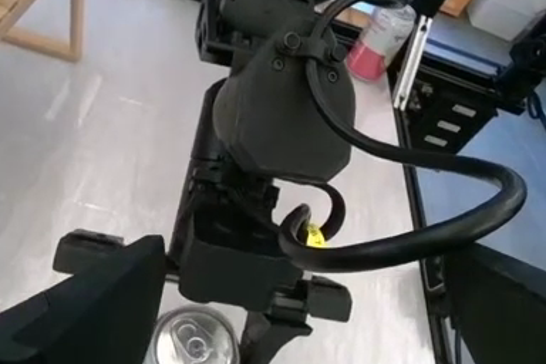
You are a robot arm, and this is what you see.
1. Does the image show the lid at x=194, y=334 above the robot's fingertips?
No.
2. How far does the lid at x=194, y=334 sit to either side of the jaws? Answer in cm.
About 4.9 centimetres to the left.
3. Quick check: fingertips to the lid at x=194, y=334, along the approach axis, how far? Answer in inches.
4.9 inches forward.
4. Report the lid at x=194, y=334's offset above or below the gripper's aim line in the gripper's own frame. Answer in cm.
Shift 12.5 centimetres down.
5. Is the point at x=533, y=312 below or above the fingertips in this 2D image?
The point at x=533, y=312 appears below the fingertips in the 2D image.
